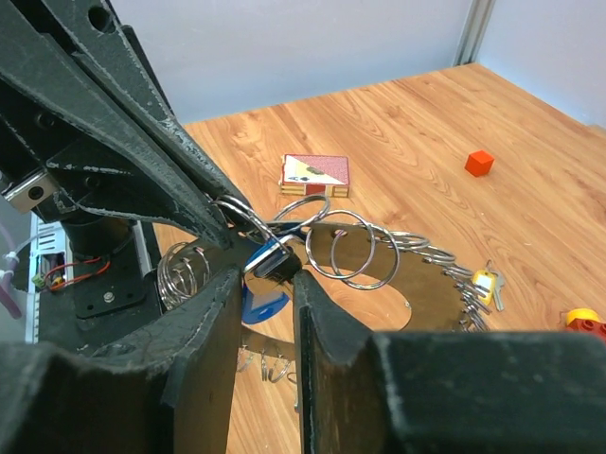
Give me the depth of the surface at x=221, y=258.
~15.0 centimetres
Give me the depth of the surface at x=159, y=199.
~14.6 centimetres
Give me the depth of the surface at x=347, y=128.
~66.4 centimetres
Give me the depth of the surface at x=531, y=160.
~61.8 centimetres
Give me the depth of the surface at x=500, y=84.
~78.3 centimetres
